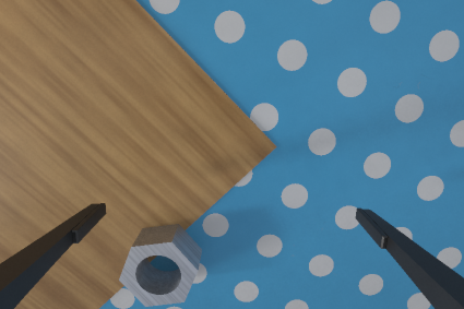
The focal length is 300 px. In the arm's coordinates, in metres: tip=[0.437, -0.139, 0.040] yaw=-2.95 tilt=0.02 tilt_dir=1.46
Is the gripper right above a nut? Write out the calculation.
Nut: pixel (156, 280)
Where the gripper would land: (232, 193)
Error right in the image: about -0.037 m
Error up in the image: about -0.044 m
Image right, in the arm's axes = (cos(yaw), sin(yaw)) = (cos(-2.95), sin(-2.95)) = (-0.982, -0.190)
Image up, in the arm's axes = (-sin(yaw), cos(yaw)) = (0.190, -0.982)
Move = error right * image right + error up * image up = -0.037 * (-0.982, -0.190) + (-0.044) * (0.190, -0.982) = (0.028, 0.050) m
Goal = tip + move = (0.437, -0.139) + (0.028, 0.050) = (0.465, -0.089) m
Distance to move = sqrt(0.028^2 + 0.050^2) = 0.057 m
Lined up (within 0.02 m)? 0.057 >= 0.02, so no
